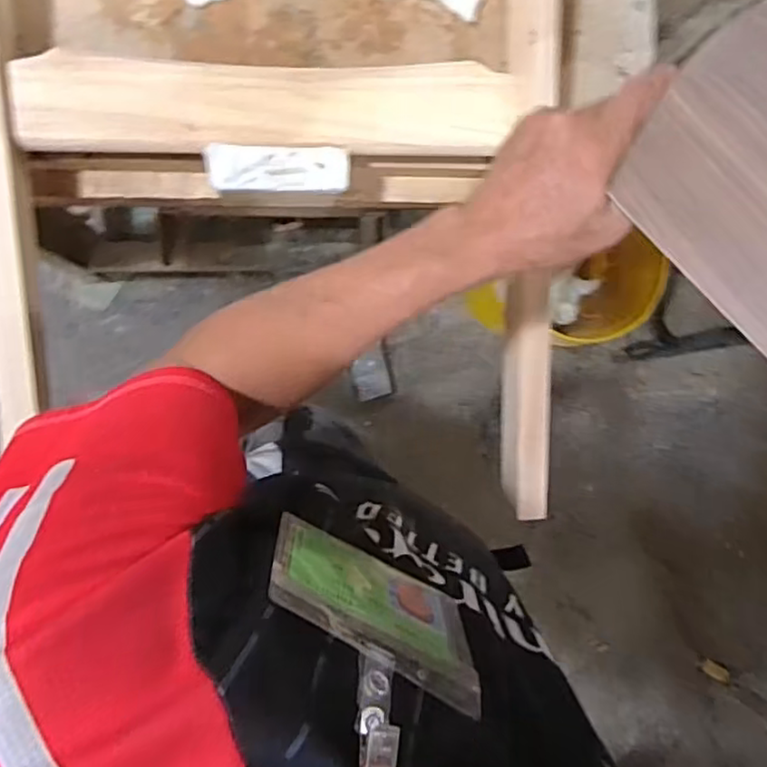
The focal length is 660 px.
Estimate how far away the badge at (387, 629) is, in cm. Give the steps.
Opposite edges: (274, 553), (478, 673)
Actual size ≈ 10.7 cm
Size in the image = √((478 - 274)² + (673 - 553)²) = 237 px
Distance = focal length · actual size / size in the image = 660 · 10.7 / 237 = 29.8 cm
